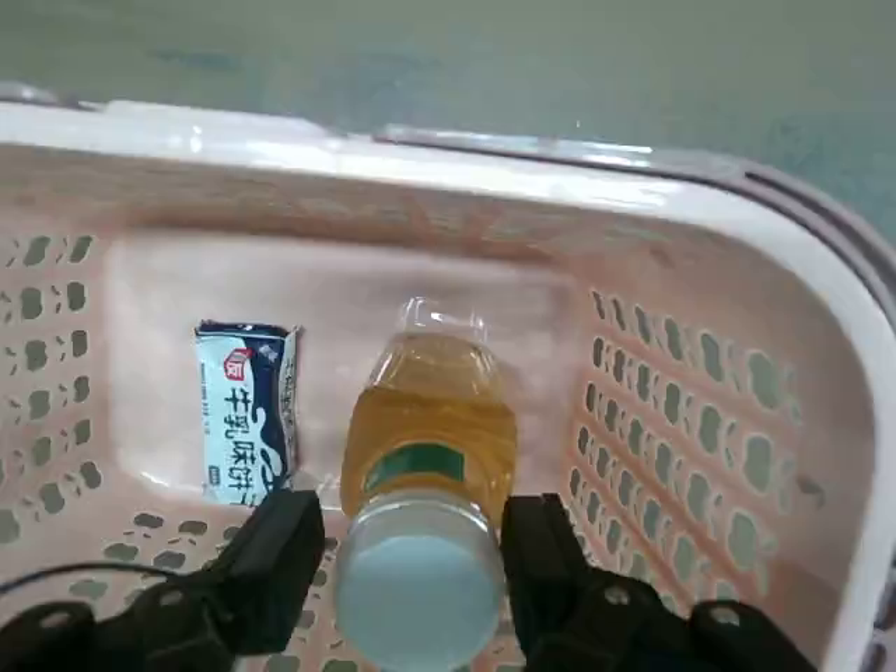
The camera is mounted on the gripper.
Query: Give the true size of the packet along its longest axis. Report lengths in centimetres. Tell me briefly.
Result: 8.9 centimetres.
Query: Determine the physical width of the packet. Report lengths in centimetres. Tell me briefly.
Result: Looks like 4.2 centimetres.
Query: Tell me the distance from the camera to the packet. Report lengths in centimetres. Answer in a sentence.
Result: I'd say 25.6 centimetres.
